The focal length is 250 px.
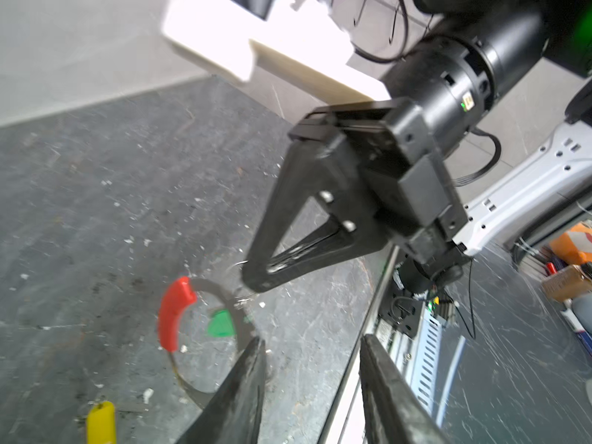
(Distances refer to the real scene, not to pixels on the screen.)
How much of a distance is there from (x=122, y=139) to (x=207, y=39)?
55.6 cm

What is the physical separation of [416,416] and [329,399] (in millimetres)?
327

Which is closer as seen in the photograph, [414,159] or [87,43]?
[414,159]

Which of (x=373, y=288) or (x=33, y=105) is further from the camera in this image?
(x=33, y=105)

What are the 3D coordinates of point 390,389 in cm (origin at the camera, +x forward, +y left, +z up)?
(7.1, -2.7, -4.4)

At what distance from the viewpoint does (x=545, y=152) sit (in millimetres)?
285

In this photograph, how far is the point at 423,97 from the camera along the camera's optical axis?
0.106 metres

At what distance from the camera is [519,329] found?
1.579ft

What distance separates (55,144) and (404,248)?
2.054ft

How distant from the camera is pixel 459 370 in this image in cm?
40.3

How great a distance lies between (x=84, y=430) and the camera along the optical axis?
0.277 m

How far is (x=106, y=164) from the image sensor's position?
0.482 m

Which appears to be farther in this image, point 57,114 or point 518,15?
point 57,114

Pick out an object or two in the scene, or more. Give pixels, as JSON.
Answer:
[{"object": "red plastic sleeve", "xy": [172, 315]}]

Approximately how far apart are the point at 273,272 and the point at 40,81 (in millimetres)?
664

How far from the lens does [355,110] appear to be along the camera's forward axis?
106 millimetres

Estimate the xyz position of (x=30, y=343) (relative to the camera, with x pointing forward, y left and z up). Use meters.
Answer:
(0.309, 0.296, -0.127)

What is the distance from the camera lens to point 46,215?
39.9cm
